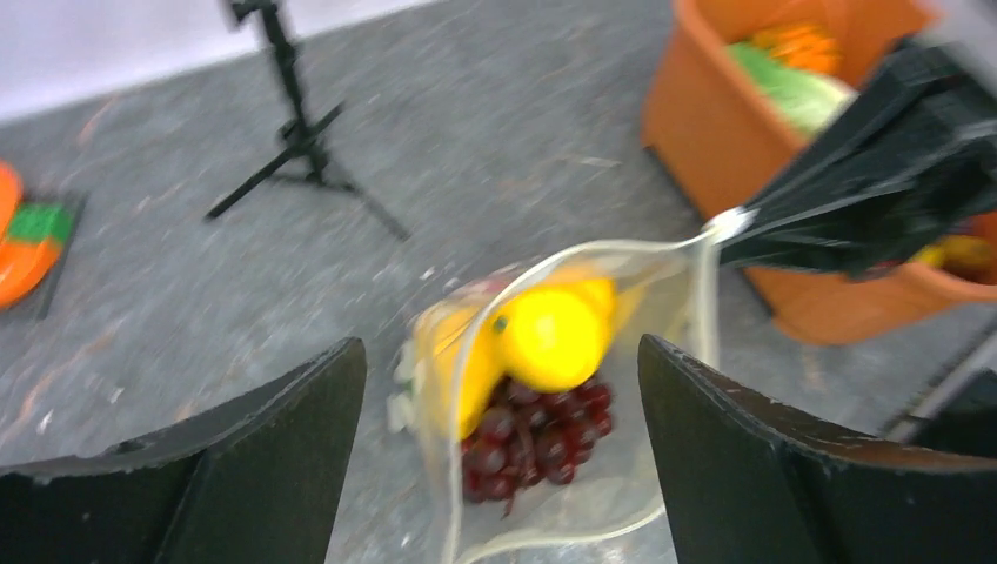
Query: Where would the yellow lemon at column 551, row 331 be in the camera's coordinate system (x right, y down, z forward)? Give x, y, z in mm.
Result: (23, 25, 261)
